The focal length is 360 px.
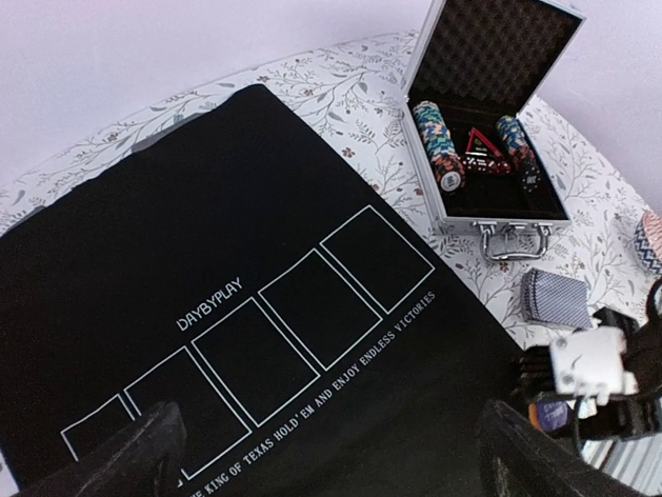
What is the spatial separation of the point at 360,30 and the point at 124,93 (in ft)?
1.42

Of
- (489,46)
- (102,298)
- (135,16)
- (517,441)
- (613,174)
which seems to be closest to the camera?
(517,441)

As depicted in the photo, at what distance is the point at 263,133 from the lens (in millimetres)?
420

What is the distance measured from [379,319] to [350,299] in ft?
0.11

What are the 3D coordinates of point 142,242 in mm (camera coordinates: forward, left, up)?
(333, 193, 6)

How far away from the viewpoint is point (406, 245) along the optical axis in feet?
1.19

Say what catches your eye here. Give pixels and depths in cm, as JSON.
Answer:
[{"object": "open case", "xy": [490, 71], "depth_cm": 43.3}]

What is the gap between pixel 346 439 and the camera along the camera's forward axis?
273mm

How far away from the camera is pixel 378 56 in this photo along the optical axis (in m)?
0.58

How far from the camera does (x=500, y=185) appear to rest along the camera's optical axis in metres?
0.44

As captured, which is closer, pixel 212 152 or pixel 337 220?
pixel 337 220

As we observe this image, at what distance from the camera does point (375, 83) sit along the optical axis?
528 millimetres

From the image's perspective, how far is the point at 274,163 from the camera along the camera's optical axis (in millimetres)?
399

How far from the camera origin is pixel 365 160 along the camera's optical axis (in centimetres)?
43.7

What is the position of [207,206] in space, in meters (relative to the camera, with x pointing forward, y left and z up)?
(0.364, 0.131, 0.044)

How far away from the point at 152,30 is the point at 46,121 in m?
0.18

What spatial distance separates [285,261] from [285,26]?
386mm

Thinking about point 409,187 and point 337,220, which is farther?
point 409,187
